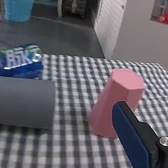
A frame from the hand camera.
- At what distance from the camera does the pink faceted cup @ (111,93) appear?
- 25.8 cm
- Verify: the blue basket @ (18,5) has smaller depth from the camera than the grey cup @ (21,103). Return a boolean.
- false
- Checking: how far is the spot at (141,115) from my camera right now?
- 35.1 cm
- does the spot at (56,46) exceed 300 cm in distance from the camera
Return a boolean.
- false
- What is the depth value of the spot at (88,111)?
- 33.3 cm
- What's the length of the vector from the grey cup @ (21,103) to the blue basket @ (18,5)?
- 184.1 cm
